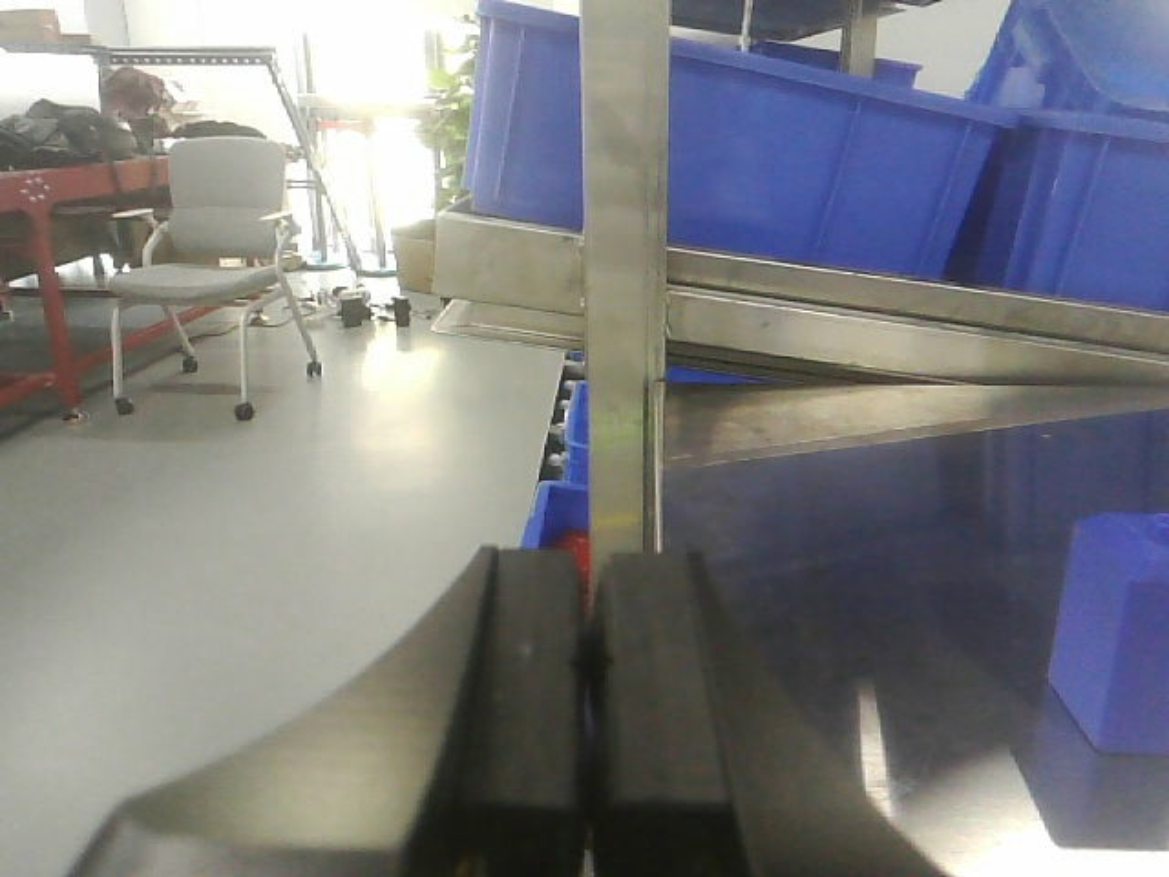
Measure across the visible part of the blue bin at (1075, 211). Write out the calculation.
Physical size ≈ 14.8 cm
Edges: (1065, 297), (1087, 115)
Size in pixels = √((1087 − 1065)² + (297 − 115)²) = 183 px
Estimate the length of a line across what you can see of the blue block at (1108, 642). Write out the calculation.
Physical size ≈ 7.9 cm
Edges: (1108, 514), (1108, 751)
Size in pixels = 751 − 514 = 237 px
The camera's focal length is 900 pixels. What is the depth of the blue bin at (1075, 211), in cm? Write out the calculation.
Distance from the camera = focal length × physical size / size in pixels = 900 × 14.8 / 183 = 72.8 cm
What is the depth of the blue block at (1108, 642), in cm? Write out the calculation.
Distance from the camera = focal length × physical size / size in pixels = 900 × 7.9 / 237 = 30.0 cm
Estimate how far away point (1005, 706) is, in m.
0.335
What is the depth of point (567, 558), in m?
0.115
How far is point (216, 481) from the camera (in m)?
2.192
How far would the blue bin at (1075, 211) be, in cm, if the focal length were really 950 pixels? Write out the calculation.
Distance from the camera = focal length × physical size / size in pixels = 950 × 14.8 / 183 = 76.8 cm
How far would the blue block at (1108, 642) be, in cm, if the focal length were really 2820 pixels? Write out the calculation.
Distance from the camera = focal length × physical size / size in pixels = 2820 × 7.9 / 237 = 94.0 cm
